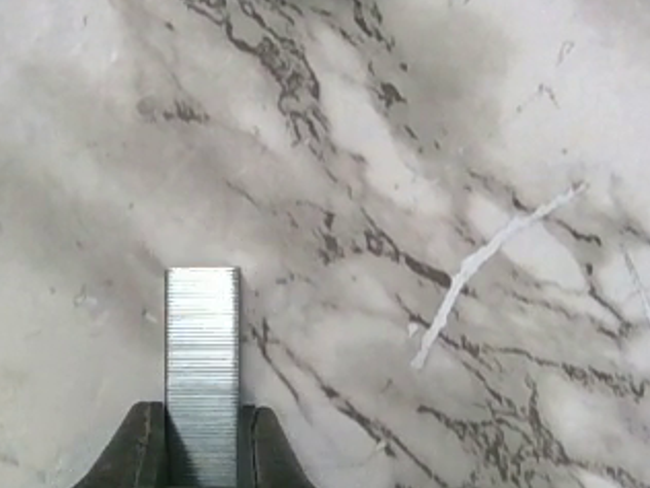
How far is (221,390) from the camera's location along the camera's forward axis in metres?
0.148

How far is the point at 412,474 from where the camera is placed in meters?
0.152

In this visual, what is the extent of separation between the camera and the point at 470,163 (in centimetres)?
16.0

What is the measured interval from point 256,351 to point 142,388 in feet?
0.068

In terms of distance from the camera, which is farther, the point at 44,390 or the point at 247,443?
the point at 44,390

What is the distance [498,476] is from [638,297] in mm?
39

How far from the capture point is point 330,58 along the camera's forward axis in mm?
161

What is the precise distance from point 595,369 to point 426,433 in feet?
0.101

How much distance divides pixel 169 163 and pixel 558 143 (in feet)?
0.222

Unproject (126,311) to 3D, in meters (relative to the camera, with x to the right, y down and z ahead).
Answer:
(-0.035, 0.012, 0.154)

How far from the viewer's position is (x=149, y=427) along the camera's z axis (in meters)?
0.127

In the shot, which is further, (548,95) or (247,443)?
(548,95)

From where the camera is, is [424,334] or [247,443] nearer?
[247,443]

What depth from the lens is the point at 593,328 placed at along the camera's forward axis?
157 mm

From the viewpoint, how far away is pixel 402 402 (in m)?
0.153

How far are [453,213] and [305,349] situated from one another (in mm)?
35

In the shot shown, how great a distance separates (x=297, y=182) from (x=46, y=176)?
0.146 feet

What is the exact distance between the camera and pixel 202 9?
0.529ft

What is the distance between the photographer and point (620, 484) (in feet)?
0.502

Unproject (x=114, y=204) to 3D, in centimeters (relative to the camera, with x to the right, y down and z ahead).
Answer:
(-3.7, -0.7, 15.6)

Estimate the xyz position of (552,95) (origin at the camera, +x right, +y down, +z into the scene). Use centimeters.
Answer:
(3.9, -2.5, 16.2)
